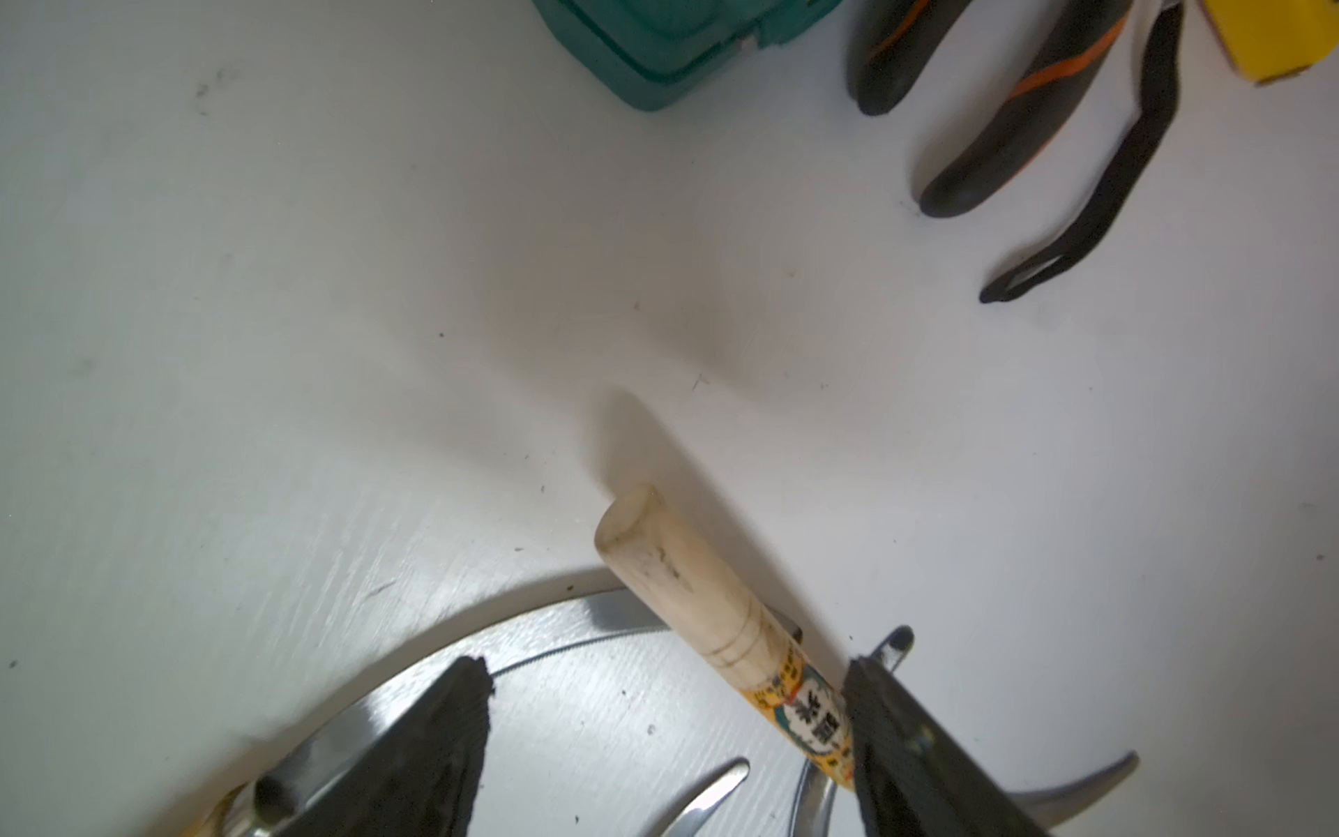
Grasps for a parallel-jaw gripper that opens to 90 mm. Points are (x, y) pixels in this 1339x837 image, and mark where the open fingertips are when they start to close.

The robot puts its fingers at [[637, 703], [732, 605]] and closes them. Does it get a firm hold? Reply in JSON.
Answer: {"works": false, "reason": "finger_hits_object"}

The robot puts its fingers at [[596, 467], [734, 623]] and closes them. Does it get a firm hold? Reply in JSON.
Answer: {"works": false, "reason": "finger_hits_object"}

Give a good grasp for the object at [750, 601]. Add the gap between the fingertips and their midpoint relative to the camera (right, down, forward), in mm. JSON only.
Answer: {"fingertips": [[691, 679], [790, 576]], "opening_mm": 44, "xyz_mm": [24, 64, 152]}

